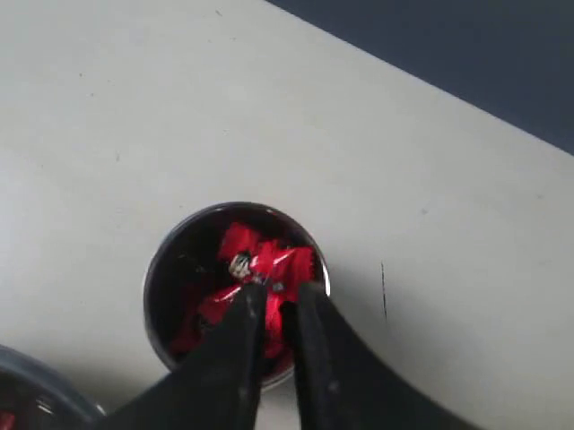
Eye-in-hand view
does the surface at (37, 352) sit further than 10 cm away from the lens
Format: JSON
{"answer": true}
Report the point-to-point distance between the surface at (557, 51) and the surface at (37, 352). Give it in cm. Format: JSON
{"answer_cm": 31.3}
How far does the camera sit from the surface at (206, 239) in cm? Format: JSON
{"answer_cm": 17.6}
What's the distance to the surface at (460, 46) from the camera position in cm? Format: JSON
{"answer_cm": 26.7}
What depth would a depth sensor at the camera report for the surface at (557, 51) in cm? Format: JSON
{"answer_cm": 25.1}
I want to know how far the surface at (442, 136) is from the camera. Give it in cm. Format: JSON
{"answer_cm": 27.1}
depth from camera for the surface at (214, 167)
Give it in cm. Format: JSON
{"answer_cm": 24.9}
